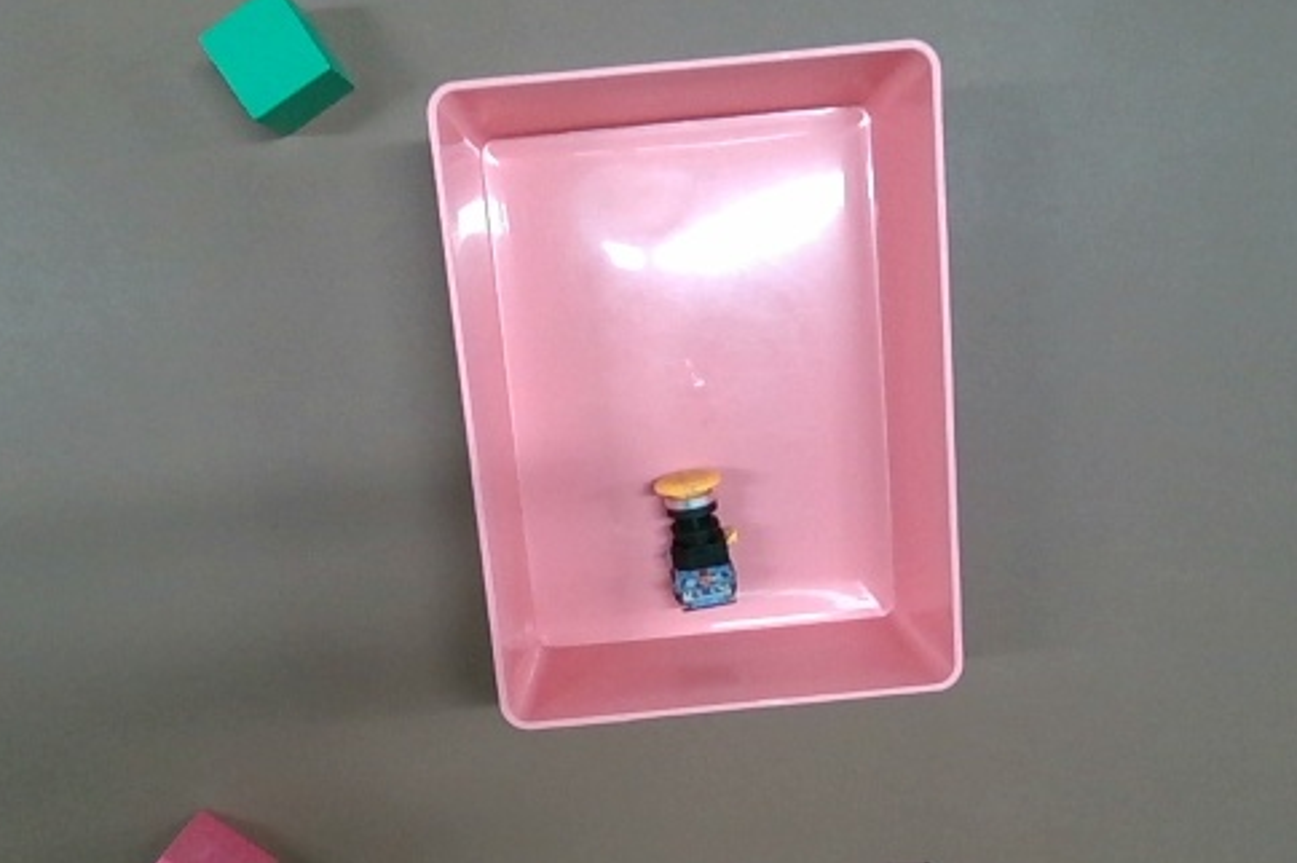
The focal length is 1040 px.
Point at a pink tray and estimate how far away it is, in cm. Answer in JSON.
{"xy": [700, 247], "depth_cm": 58.7}
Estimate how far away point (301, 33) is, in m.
0.515
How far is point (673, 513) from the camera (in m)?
0.597
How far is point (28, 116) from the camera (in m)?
0.569
